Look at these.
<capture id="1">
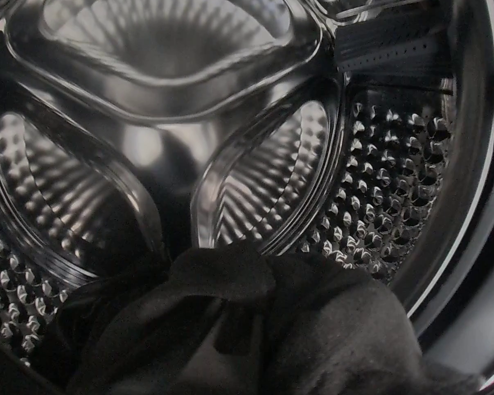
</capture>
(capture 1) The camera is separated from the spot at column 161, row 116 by nineteen centimetres.
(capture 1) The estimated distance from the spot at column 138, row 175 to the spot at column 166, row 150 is four centimetres.
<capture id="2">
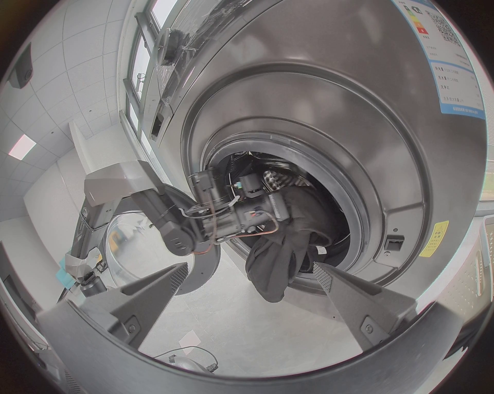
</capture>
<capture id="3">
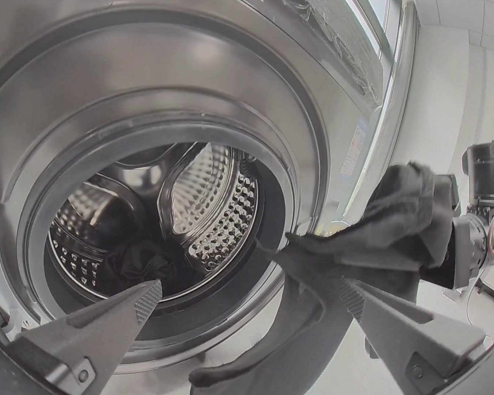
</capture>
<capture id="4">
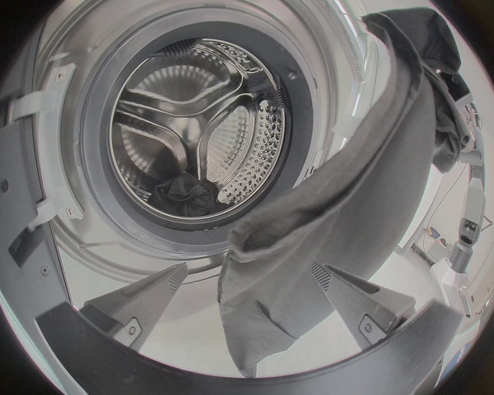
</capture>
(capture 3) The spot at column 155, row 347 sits twenty-two centimetres from the camera.
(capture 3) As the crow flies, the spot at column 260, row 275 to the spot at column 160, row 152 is thirty-two centimetres.
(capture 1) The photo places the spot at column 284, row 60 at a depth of twenty-two centimetres.
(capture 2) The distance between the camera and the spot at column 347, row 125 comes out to eight centimetres.
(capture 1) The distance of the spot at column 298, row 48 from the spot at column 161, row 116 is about eighteen centimetres.
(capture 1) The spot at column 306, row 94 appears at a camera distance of twenty-five centimetres.
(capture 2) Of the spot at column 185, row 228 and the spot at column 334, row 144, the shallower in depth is the spot at column 334, row 144.
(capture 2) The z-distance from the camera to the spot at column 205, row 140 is twenty-one centimetres.
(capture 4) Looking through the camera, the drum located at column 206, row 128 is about thirty-five centimetres away.
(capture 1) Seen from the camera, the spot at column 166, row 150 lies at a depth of twenty centimetres.
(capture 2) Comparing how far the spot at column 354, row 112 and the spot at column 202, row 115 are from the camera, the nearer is the spot at column 354, row 112.
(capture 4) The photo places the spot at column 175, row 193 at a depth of twenty-six centimetres.
